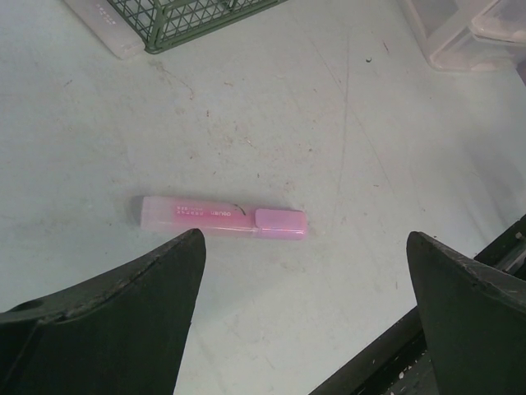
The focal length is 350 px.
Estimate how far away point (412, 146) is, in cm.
39.5
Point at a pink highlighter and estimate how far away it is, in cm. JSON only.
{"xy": [171, 214], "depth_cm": 22.7}
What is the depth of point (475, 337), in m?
0.090
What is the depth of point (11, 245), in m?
0.190
